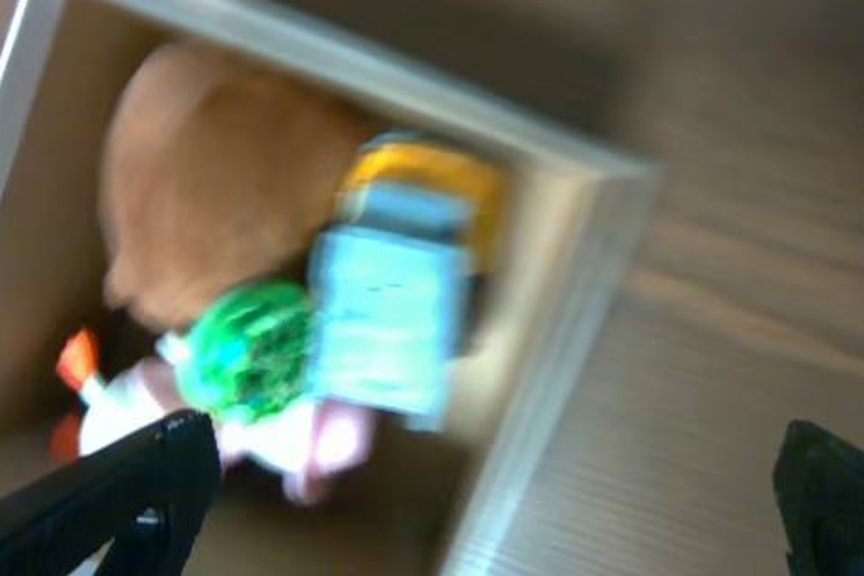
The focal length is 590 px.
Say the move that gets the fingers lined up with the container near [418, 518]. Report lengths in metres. 0.035m to the left and 0.169m down.
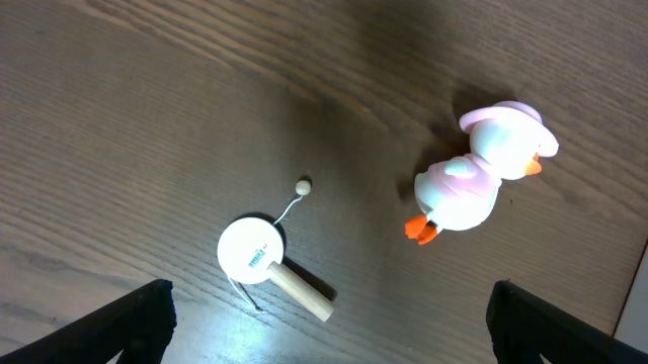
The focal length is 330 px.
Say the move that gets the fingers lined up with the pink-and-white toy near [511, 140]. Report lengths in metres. 0.126m to the right and 0.001m up.
